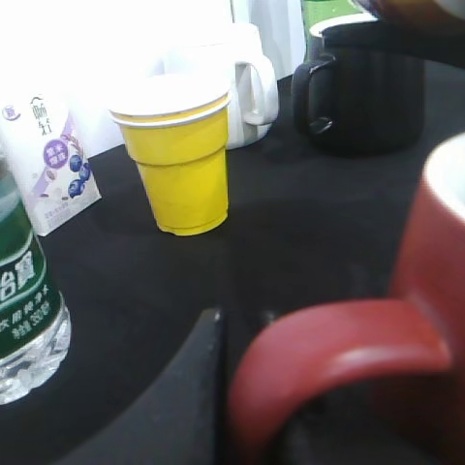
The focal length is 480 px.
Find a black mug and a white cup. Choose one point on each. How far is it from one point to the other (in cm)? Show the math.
Black mug: at (358, 99), depth ≈ 34.0 cm
White cup: at (229, 50), depth ≈ 37.0 cm
Gap in the image plane ≈ 10.3 cm
Depth gap = 37.0 - 34.0 = 3.0 cm
Distance = √(gap in the image plane² + depth gap²) = √(10.3² + 3.0²) = 10.7 cm
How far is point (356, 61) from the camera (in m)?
0.33
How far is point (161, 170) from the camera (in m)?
0.27
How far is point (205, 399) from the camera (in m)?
0.07
